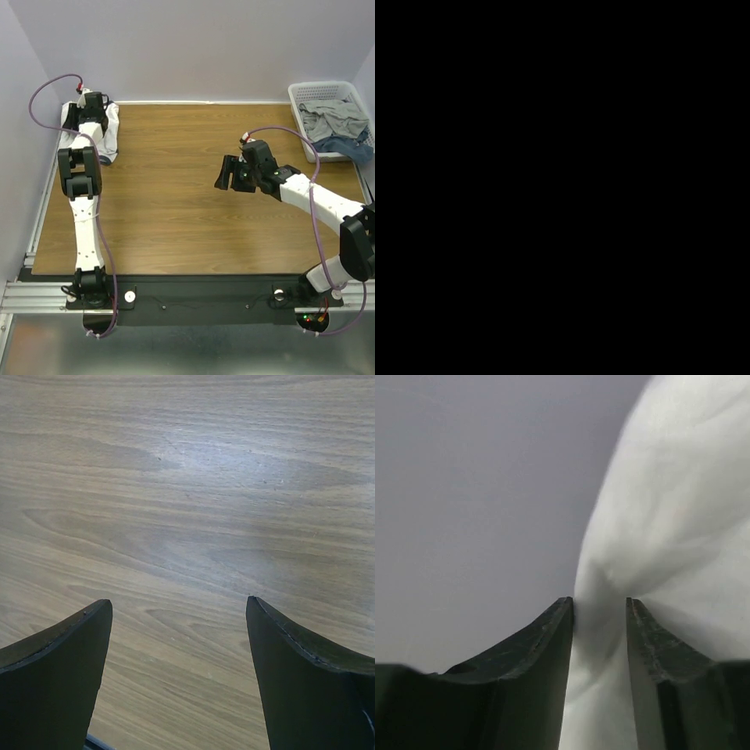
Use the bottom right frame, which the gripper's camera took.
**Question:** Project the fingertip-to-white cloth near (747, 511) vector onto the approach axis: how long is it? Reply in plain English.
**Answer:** Approx. 0.018 m.

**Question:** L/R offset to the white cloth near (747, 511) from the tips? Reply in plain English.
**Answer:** Roughly 0.059 m to the right.

